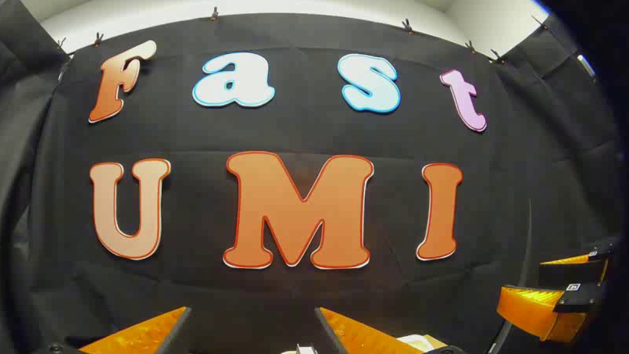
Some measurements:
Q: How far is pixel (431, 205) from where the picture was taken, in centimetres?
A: That's 63.7 cm.
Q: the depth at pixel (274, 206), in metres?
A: 0.587 m from the camera.
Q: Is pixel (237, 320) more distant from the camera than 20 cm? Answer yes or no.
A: Yes.
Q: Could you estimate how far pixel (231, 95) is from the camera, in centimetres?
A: Approximately 63.4 cm.
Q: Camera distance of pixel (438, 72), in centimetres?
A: About 71.6 cm from the camera.
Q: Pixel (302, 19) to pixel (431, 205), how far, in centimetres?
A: About 78.6 cm apart.
